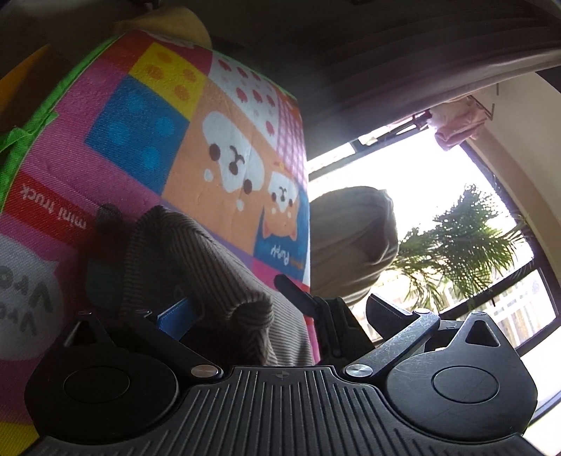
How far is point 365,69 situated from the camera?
78.3 cm

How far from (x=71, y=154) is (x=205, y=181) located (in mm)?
175

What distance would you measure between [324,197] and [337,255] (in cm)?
29.8

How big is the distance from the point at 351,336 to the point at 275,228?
0.901 ft

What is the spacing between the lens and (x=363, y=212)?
4.047 ft

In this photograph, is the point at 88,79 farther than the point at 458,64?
No

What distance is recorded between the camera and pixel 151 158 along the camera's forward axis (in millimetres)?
226

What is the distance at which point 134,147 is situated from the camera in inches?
8.15

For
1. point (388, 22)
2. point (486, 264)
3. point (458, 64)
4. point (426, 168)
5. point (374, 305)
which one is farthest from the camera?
point (426, 168)

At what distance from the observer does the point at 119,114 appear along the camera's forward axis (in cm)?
19.1

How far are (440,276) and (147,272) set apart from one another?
2204 mm

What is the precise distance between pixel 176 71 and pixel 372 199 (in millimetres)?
1139

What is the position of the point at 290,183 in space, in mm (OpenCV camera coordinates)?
(21, -102, 536)

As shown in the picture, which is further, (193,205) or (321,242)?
(321,242)

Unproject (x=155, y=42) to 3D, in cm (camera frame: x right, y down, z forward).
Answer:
(-16.3, -24.8, 24.5)

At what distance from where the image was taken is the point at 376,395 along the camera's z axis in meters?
0.051

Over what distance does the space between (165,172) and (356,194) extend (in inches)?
44.66

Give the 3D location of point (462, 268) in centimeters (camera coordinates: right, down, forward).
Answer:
(145.8, 28.2, 173.4)

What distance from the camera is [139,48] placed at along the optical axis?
0.217 meters

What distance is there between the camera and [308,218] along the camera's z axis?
0.610m

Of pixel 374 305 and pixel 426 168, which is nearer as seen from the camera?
pixel 374 305

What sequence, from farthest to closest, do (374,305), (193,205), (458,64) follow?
(458,64) > (193,205) > (374,305)

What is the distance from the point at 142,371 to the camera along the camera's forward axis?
2.20 inches
